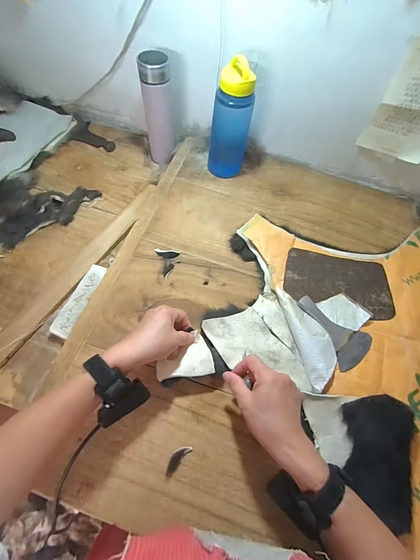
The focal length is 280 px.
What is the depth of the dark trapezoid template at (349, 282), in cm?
54.6
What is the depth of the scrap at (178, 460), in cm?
40.0
